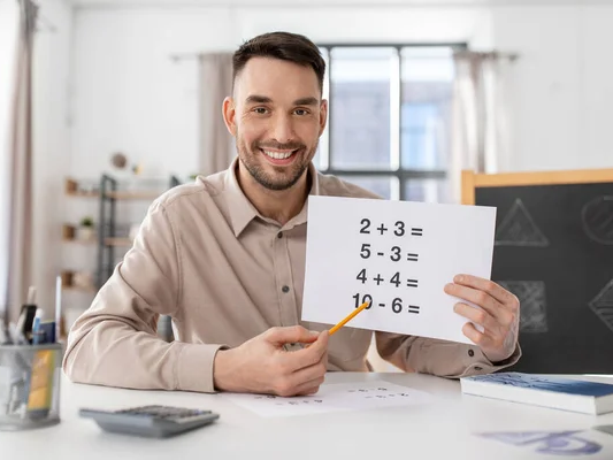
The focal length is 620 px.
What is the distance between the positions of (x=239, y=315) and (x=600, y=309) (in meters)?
1.15

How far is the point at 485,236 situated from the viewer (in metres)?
1.04

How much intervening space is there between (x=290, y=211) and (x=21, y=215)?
340cm

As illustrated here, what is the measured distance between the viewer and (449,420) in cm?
84

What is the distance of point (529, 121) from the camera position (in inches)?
221

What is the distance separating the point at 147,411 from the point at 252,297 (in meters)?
0.68

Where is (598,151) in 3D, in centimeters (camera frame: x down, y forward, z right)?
(-69, 553, 257)

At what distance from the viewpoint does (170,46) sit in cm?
564

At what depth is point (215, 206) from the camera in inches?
57.3

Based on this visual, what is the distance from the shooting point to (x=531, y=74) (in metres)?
5.64

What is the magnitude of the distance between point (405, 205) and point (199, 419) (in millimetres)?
529

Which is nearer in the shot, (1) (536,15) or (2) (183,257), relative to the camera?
(2) (183,257)

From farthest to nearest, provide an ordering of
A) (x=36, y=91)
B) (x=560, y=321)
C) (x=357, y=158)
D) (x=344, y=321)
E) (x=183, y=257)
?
(x=357, y=158) > (x=36, y=91) > (x=560, y=321) > (x=183, y=257) > (x=344, y=321)

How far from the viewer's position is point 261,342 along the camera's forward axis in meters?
0.98

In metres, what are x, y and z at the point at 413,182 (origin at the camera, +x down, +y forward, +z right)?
(-0.45, 5.87, 1.00)

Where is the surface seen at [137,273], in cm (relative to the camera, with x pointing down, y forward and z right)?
(9, 131, -36)

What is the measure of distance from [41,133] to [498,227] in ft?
13.7

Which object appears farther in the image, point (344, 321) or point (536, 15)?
point (536, 15)

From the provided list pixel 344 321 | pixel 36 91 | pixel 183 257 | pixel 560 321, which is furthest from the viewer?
pixel 36 91

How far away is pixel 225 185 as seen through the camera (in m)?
1.52

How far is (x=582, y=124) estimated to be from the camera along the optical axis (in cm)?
556

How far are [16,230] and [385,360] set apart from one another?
11.5 feet

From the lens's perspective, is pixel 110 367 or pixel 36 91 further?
pixel 36 91
